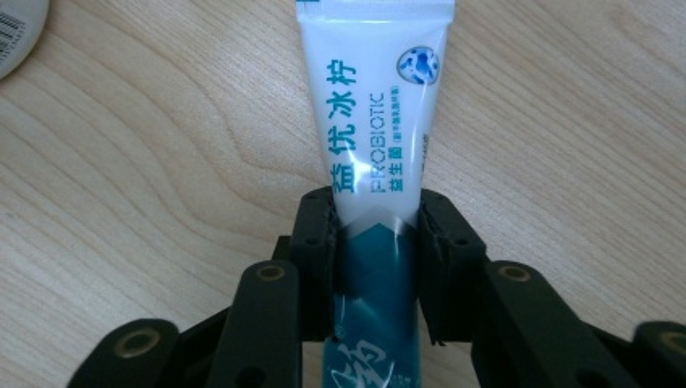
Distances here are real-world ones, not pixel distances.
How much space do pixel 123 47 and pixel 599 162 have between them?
0.16m

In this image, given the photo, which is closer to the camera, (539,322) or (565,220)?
(539,322)

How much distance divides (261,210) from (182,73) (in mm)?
52

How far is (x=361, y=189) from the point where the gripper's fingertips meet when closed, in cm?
3.0

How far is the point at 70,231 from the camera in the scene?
115 millimetres

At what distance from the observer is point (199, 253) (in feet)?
0.38

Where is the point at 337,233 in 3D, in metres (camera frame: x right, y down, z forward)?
(-0.001, 0.010, 0.085)

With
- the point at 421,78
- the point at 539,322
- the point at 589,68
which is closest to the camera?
the point at 539,322

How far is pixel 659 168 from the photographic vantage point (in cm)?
11.2

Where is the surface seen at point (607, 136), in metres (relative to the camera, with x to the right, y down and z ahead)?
(0.085, -0.018, 0.112)

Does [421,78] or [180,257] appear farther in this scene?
[180,257]

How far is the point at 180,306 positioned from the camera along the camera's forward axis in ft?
0.38

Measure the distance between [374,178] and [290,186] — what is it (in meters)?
0.04

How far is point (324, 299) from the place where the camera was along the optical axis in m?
0.07

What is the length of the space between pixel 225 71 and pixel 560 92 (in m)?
0.11

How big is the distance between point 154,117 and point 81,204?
38 mm

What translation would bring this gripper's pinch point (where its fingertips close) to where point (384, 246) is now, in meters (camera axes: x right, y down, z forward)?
(0.001, 0.006, -0.029)

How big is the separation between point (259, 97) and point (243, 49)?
0.02m

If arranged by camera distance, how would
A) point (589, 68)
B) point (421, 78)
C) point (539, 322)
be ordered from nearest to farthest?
point (539, 322), point (421, 78), point (589, 68)

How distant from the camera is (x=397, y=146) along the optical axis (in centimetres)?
8.2

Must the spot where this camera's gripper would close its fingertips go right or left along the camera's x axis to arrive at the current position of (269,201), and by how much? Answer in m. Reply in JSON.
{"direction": "left", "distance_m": 0.033}

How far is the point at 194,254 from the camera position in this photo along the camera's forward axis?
115 millimetres

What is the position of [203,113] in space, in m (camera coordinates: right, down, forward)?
(-0.046, -0.026, 0.115)

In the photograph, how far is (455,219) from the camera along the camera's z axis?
0.267ft

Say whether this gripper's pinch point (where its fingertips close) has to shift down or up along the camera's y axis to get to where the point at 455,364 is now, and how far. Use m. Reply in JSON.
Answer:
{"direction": "down", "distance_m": 0.049}

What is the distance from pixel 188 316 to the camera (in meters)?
0.12
